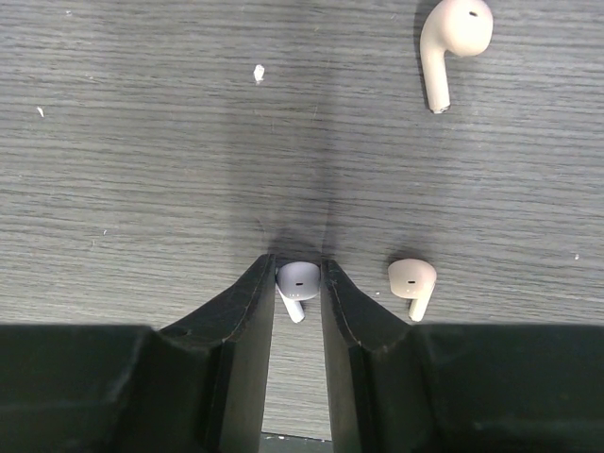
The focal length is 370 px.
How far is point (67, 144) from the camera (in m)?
0.14
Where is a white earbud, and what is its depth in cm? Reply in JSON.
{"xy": [411, 277], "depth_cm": 13.5}
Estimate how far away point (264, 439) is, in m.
0.21
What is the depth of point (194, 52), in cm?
11.6
